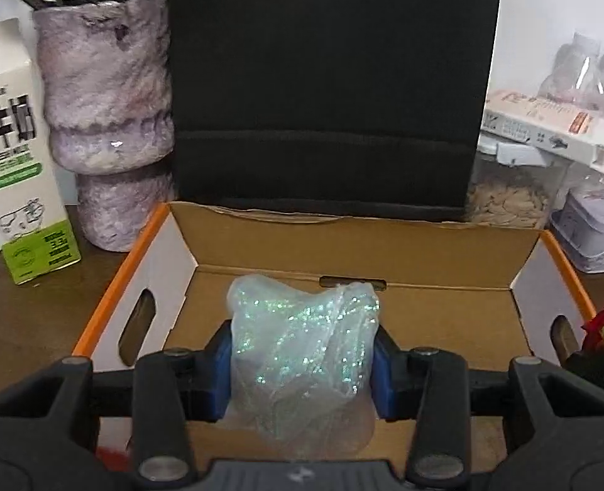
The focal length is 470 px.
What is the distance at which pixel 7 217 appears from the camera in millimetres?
350

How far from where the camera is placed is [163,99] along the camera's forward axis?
0.369 m

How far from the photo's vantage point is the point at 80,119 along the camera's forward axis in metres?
0.338

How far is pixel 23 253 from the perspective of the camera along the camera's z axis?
14.83 inches

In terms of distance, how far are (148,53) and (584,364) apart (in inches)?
14.17

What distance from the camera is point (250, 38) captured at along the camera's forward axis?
32.5cm

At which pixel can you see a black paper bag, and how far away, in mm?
(336, 48), 329 mm

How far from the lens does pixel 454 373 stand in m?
0.094

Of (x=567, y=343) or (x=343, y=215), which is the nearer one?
(x=567, y=343)

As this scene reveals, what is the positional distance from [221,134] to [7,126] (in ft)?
0.593

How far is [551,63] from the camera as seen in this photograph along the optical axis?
431 mm

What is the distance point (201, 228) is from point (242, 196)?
0.147 feet

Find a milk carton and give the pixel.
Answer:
(9, 155)

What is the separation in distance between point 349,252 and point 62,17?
0.984ft

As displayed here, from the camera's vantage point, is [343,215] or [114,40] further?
[343,215]

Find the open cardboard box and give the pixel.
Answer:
(367, 243)

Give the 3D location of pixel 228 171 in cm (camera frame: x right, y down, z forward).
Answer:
(-6.2, -6.2, 38.7)

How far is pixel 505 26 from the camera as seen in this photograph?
410 mm

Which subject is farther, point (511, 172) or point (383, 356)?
point (511, 172)

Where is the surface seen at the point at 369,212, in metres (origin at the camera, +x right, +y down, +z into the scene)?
(0.058, -0.029, 0.401)

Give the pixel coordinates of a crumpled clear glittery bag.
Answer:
(303, 350)
